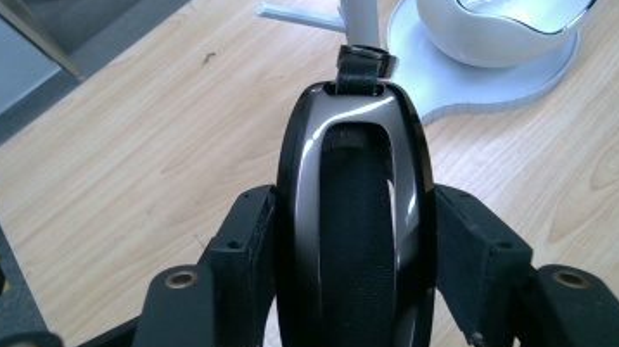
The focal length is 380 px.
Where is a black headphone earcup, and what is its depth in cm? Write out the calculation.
Position in the image: (355, 246)
Endpoints: (321, 256), (394, 254)
Span in pixels = sqrt((394 - 321)**2 + (256 - 254)**2) = 73 px
Real span ~ 1.8 cm
Distance from the camera = focal length * real span / span in pixels = 380 * 1.8 / 73 = 9.4 cm
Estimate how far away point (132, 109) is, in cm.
41.0
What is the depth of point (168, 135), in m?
0.387
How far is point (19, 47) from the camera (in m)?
1.203
